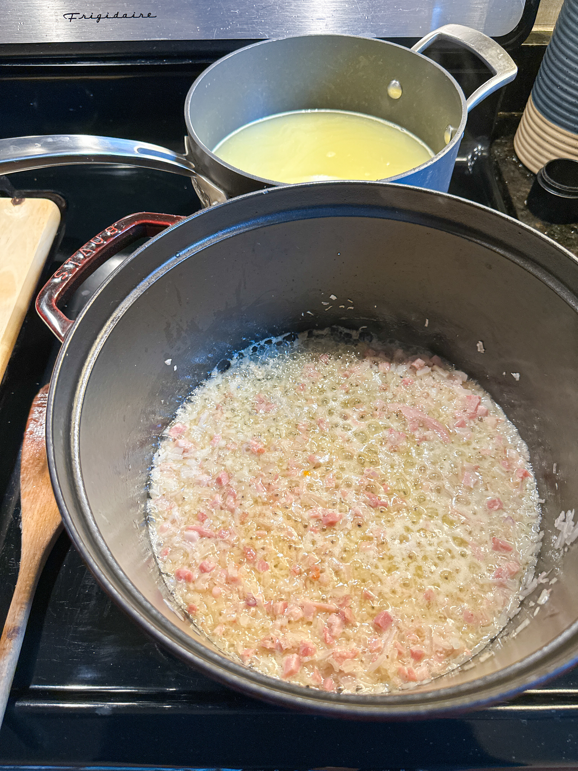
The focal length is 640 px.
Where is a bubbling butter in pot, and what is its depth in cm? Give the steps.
Pixel: (343, 513)
Opposite edges: (155, 466), (534, 559)
Span in the image = √((534 − 155)² + (559 − 466)²) = 390 px
Physical span ≈ 23.8 cm
Distance = focal length × physical span ÷ span in the image = 640 × 23.8 ÷ 390 = 39.1 cm
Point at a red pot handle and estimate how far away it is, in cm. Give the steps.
Pixel: (92, 263)
Opposite edges: (39, 314), (153, 213)
Span in the image = √((153 − 39)² + (314 − 213)²) = 152 px
Physical span ≈ 9.7 cm
Distance = focal length × physical span ÷ span in the image = 640 × 9.7 ÷ 152 = 40.8 cm
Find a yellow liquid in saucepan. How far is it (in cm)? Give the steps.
Pixel: (322, 146)
Opposite edges: (216, 146), (430, 150)
Span in the image = √((430 − 216)² + (150 − 146)²) = 214 px
Physical span ≈ 16.2 cm
Distance = focal length × physical span ÷ span in the image = 640 × 16.2 ÷ 214 = 48.4 cm
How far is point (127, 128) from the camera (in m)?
0.56
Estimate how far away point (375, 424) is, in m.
0.43
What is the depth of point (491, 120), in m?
0.55
